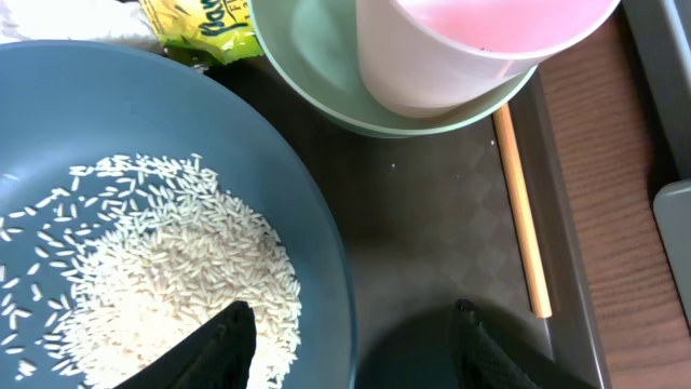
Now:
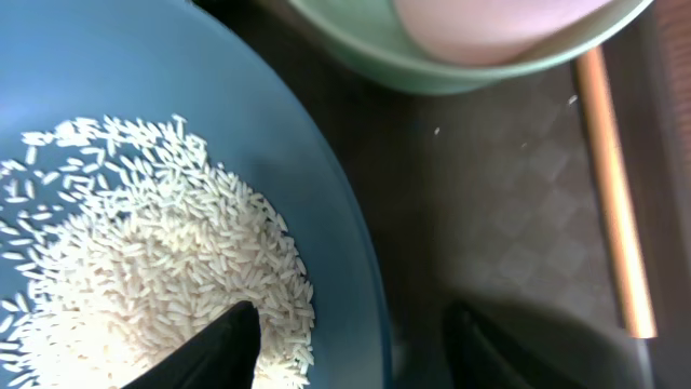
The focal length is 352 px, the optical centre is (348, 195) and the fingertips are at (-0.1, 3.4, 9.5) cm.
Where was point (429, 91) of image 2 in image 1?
[386, 137]
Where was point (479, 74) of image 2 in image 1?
[415, 131]
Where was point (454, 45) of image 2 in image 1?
[402, 106]
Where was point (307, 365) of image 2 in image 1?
[295, 345]
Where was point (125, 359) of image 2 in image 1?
[153, 342]
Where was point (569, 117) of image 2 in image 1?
[490, 155]
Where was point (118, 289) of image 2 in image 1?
[148, 287]
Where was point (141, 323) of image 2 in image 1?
[168, 313]
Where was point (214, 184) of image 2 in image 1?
[223, 206]
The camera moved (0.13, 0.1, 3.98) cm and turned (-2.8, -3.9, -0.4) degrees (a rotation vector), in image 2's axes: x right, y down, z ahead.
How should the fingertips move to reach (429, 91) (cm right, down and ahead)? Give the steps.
Same point in image 1: (386, 137)
Lens distortion: small
Without the rotation = (386, 137) rotated by (2.8, 3.9, 0.4) degrees = (411, 119)
Shift in y = 119 - 91 = 28 px
Pixels from centre = 119 - 195 = -76 px
Depth = (focal length * move down - pixels from centre * move ahead) / shift = (352 * 0.1 - (-76) * 3.98) / 28 = (35.2 - (-302.48)) / 28 = 337.68 / 28 = 12.1 cm
Right of the camera = (x - centre x) * depth / focal length = (429 - 348) * 12.1 / 352 = 2.8 cm
Down from the camera = (y - centre y) * depth / focal length = (91 - 195) * 12.1 / 352 = -3.6 cm
From the fingertips = (right, down, depth) - fingertips = (2.8, -3.6, 12.1) - (-0.1, 3.4, 9.5) = (2.9, -7.0, 2.6) cm
Between the fingers? no
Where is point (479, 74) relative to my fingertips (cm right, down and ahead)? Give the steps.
Same point in image 1: (415, 131)
Lens distortion: small
Without the rotation = (415, 131) rotated by (2.8, 3.9, 0.4) degrees = (442, 112)
Shift in y = 112 - 74 = 38 px
Pixels from centre = 112 - 195 = -83 px
Depth = (focal length * move down - pixels from centre * move ahead) / shift = (352 * 0.1 - (-83) * 3.98) / 38 = (35.2 - (-330.34)) / 38 = 365.54 / 38 = 9.6 cm
Right of the camera = (x - centre x) * depth / focal length = (479 - 348) * 9.6 / 352 = 3.6 cm
Down from the camera = (y - centre y) * depth / focal length = (74 - 195) * 9.6 / 352 = -3.3 cm
From the fingertips = (right, down, depth) - fingertips = (3.6, -3.3, 9.6) - (-0.1, 3.4, 9.5) = (3.7, -6.7, 0.1) cm
Between the fingers? no
